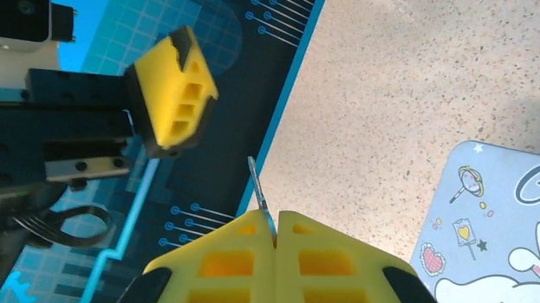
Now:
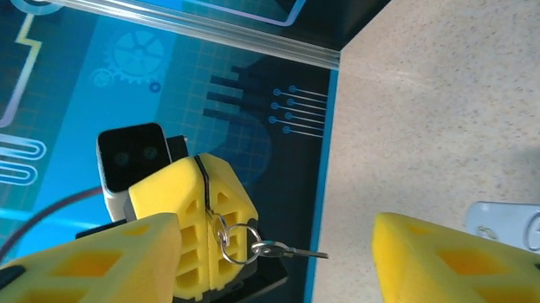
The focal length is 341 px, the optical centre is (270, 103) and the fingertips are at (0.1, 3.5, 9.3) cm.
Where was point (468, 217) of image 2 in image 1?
[452, 153]
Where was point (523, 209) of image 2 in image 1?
[527, 157]
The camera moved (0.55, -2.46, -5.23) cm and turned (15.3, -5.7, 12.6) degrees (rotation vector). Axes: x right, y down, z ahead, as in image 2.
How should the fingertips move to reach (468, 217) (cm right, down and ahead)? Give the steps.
In image 1: (452, 153)
Lens distortion: small
Without the rotation = (452, 153) rotated by (-15.3, 5.7, -12.6) degrees = (530, 206)
Parallax in x = 530 − 468 = 62 px
Pixels from centre = 530 − 270 = 260 px
Depth = (focal length × move right − pixels from centre × move ahead) ÷ parallax = (341 × 0.55 − 260 × (-5.23)) ÷ 62 = (187.55 − (-1359.8)) ÷ 62 = 1547.35 ÷ 62 = 25.0 cm
Right of the camera ≈ 14.7 cm
Down from the camera ≈ 8.5 cm
Offset = (right, down, depth) − fingertips = (14.7, 8.5, 25.0) − (0.1, 3.5, 9.3) = (14.6, 5.0, 15.7) cm
Is that point where the fingertips would close? no
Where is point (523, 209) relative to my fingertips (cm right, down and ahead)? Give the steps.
In image 1: (527, 157)
Lens distortion: small
Without the rotation = (527, 157) rotated by (-15.3, 5.7, -12.6) degrees = (621, 193)
Parallax in x = 621 − 523 = 98 px
Pixels from centre = 621 − 270 = 351 px
Depth = (focal length × move right − pixels from centre × move ahead) ÷ parallax = (341 × 0.55 − 351 × (-5.23)) ÷ 98 = (187.55 − (-1835.73)) ÷ 98 = 2023.28 ÷ 98 = 20.6 cm
Right of the camera ≈ 15.5 cm
Down from the camera ≈ 6.5 cm
Offset = (right, down, depth) − fingertips = (15.5, 6.5, 20.6) − (0.1, 3.5, 9.3) = (15.4, 3.0, 11.3) cm
Is that point where the fingertips would close? no
